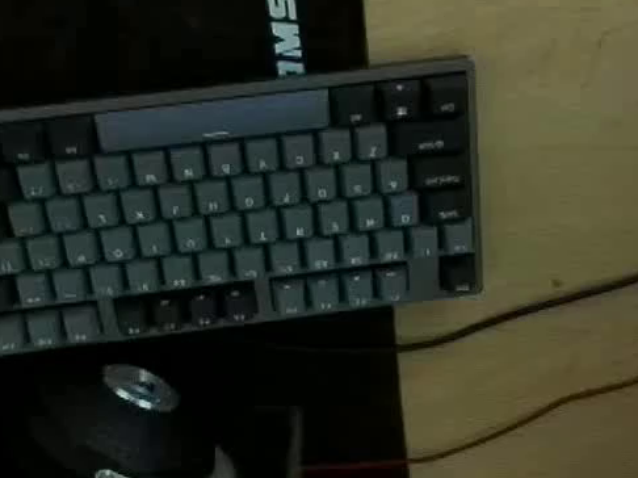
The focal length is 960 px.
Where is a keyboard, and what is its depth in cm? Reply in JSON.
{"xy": [8, 231], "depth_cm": 49.6}
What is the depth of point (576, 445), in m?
0.65
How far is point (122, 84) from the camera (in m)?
0.49
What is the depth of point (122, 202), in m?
0.50
